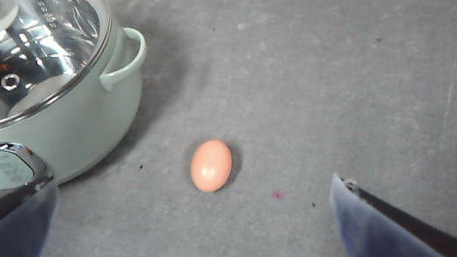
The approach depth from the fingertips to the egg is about 26 centimetres.
